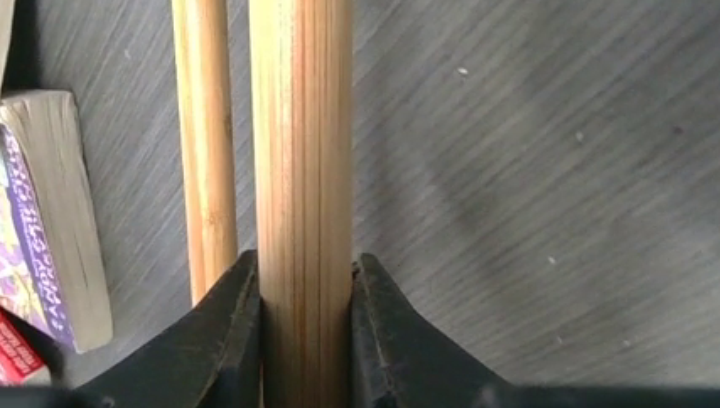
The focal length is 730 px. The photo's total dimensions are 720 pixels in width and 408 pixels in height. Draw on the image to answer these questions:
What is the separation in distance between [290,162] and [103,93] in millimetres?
243

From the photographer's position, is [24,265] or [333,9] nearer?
[333,9]

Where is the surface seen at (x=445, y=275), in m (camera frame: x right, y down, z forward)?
(0.024, 0.020, 0.211)

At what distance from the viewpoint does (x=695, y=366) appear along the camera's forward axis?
0.17m

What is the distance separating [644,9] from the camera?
0.15m

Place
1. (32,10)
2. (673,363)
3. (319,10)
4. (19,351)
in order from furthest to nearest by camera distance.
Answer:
(19,351), (32,10), (673,363), (319,10)

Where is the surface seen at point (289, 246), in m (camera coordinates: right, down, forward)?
(-0.011, 0.007, 0.112)

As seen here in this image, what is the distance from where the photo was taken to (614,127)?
0.544 ft

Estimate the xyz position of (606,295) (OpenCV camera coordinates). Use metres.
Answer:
(0.058, 0.022, 0.178)

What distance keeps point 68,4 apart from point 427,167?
0.696ft

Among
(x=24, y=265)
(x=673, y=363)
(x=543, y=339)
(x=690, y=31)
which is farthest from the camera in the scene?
(x=24, y=265)

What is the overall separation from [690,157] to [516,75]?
0.146ft

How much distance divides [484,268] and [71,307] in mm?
236

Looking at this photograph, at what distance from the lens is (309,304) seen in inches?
4.48

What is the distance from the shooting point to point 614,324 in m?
0.18

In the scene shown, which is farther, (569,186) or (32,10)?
(32,10)

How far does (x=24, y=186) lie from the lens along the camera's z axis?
0.35m

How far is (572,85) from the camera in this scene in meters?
0.17

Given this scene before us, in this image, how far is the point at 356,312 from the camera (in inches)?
4.65

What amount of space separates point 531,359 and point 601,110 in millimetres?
70

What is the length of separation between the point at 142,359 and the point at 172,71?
0.690 ft

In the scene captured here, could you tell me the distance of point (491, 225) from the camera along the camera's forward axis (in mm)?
195
